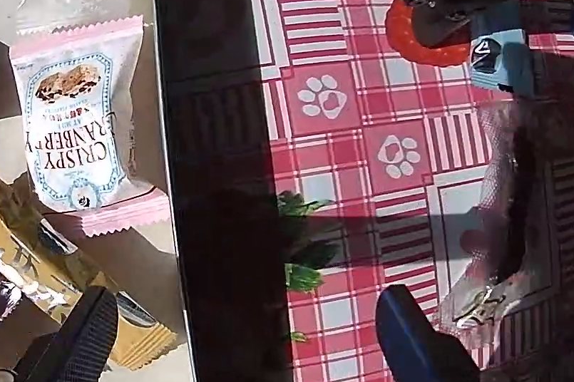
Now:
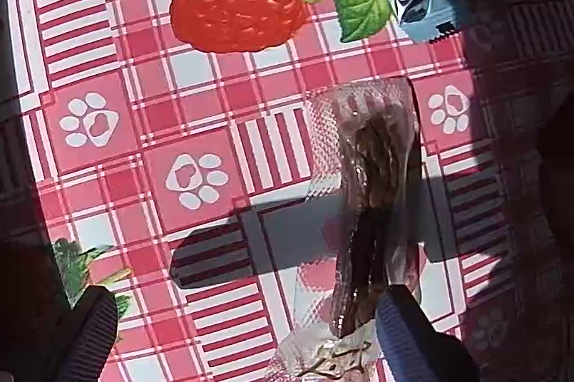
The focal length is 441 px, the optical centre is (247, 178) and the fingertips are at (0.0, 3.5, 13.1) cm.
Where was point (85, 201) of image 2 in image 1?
[313, 161]
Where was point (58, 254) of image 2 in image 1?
[281, 203]
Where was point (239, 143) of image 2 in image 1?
[429, 133]
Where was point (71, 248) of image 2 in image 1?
[295, 199]
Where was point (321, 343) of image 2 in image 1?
[478, 291]
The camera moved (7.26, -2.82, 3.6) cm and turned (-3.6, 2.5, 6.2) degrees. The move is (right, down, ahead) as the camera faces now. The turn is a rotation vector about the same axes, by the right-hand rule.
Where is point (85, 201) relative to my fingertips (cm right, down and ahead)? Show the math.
In image 1: (313, 161)
Lens distortion: small
Corrected for the turn = (313, 161) rotated by (3.6, -2.5, -6.2) degrees = (290, 127)
Parallax in x = 290 - 85 = 205 px
Pixels from centre = 290 - 247 = 43 px
Depth = (focal length * move right - pixels from centre * move ahead) / parallax = (441 * 7.26 - 43 * 3.6) / 205 = (3201.66 - 154.8) / 205 = 3046.86 / 205 = 14.9 cm
Right of the camera: about -5.7 cm
Down from the camera: about 0.8 cm
From the fingertips = (right, down, depth) - fingertips = (-5.7, 0.8, 14.9) - (0.0, 3.5, 13.1) = (-5.7, -2.7, 1.8) cm
Between the fingers? no
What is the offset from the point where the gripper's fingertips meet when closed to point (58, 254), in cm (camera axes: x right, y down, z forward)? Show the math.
In image 1: (281, 203)
Lens distortion: large, but it has little effect on this depth
Corrected for the turn = (281, 203) rotated by (3.6, -2.5, -6.2) degrees = (263, 173)
Parallax in x = 263 - 58 = 205 px
Pixels from centre = 263 - 247 = 16 px
Depth = (focal length * move right - pixels from centre * move ahead) / parallax = (441 * 7.26 - 16 * 3.6) / 205 = (3201.66 - 57.6) / 205 = 3144.06 / 205 = 15.3 cm
Right of the camera: about -7.1 cm
Down from the camera: about 2.8 cm
From the fingertips = (right, down, depth) - fingertips = (-7.1, 2.8, 15.3) - (0.0, 3.5, 13.1) = (-7.1, -0.7, 2.2) cm
Between the fingers? no
